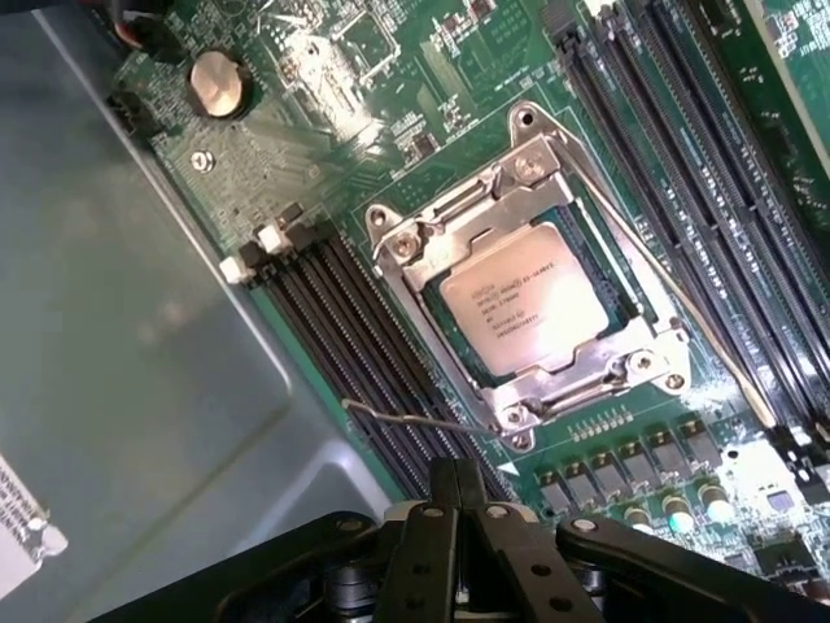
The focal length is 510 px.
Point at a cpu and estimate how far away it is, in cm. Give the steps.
Pixel: (520, 308)
Opposite edges: (467, 340), (582, 267)
Span in the image = sqrt((582 - 467)^2 + (340 - 267)^2) = 136 px
Physical span: about 4.3 cm
Depth = focal length * physical span / span in the image = 510 * 4.3 / 136 = 16.1 cm
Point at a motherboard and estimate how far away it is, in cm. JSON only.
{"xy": [323, 79], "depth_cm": 16.4}
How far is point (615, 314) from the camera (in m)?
0.16
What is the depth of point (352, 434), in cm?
20.7
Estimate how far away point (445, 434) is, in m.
0.19
